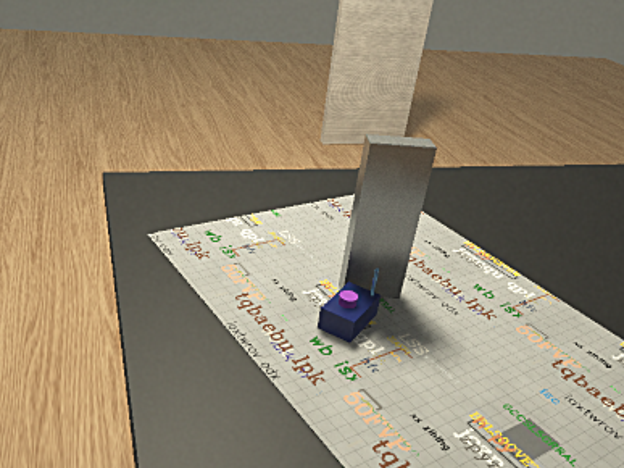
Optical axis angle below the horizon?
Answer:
28°
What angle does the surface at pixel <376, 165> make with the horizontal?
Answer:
90°
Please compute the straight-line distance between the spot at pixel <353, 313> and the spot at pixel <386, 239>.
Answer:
10 cm
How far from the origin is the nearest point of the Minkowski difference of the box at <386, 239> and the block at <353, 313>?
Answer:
1 cm
